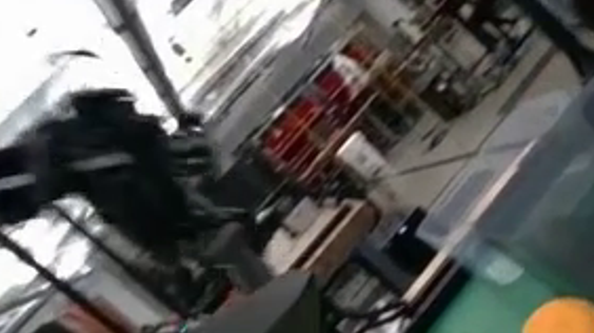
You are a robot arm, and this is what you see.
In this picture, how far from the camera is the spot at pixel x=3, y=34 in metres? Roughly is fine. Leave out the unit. 4.2
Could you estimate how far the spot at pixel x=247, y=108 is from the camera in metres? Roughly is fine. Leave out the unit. 5.0
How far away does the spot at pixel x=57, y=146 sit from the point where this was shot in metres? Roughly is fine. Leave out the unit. 0.6
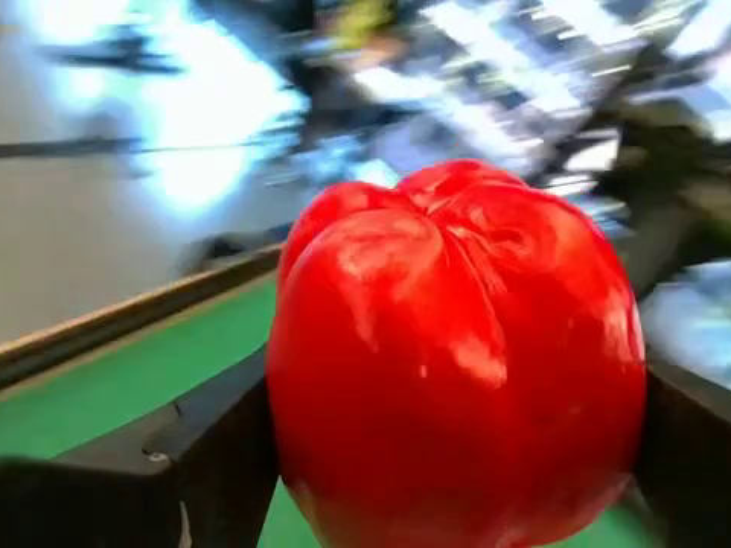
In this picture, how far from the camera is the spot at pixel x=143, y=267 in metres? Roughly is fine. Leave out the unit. 1.7
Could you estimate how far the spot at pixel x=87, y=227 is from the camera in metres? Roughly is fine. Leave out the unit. 1.7
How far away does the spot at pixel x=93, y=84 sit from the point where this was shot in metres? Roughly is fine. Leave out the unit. 2.4
